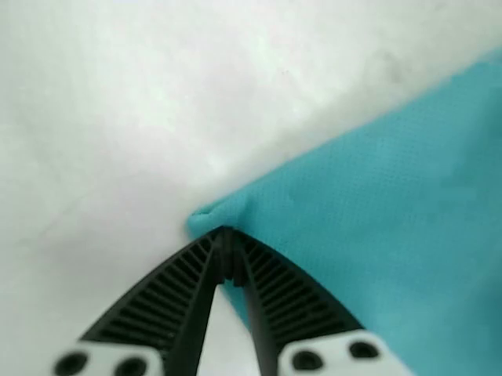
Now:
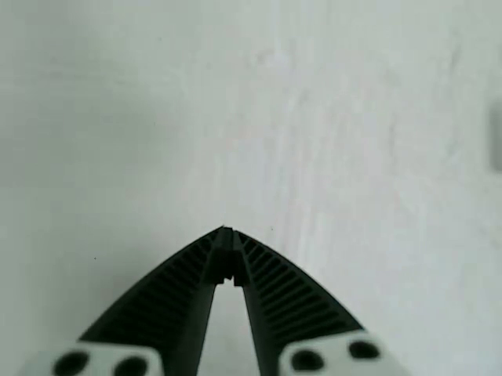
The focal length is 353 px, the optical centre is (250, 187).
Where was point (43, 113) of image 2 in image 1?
out of view
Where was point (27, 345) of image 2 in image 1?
out of view
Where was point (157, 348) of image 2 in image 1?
on the gripper
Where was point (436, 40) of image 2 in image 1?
[268, 152]
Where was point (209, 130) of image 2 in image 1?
[15, 337]
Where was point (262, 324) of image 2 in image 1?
on the gripper
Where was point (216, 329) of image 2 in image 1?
out of view
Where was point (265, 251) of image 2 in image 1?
on the gripper
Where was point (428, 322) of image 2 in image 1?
out of view
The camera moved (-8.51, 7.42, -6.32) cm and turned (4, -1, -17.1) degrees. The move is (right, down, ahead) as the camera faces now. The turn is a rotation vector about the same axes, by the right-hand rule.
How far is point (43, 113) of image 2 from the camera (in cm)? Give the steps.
In image 1: out of view, so can't triangulate
Depth ≈ 22.0 cm
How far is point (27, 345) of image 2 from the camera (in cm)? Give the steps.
In image 1: out of view, so can't triangulate
Depth ≈ 24.8 cm
